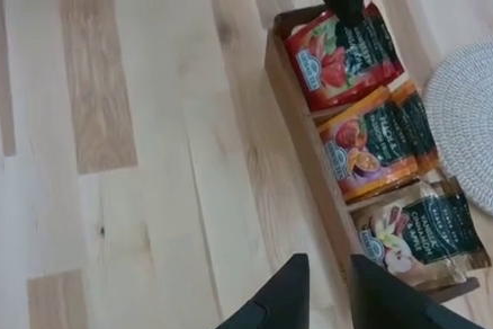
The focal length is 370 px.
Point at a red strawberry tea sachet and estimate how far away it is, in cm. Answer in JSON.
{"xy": [343, 56], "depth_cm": 28.3}
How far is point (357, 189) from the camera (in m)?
0.283
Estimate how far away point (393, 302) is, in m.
0.074
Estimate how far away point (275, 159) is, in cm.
31.9
